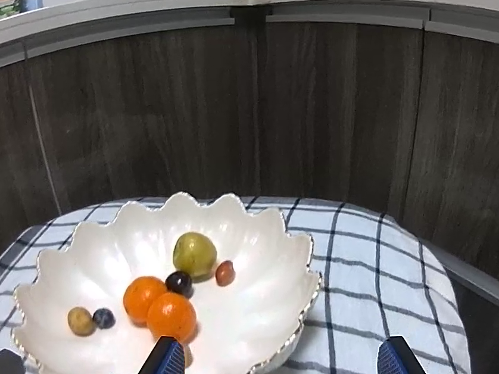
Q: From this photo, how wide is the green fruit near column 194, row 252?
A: 4.6 cm
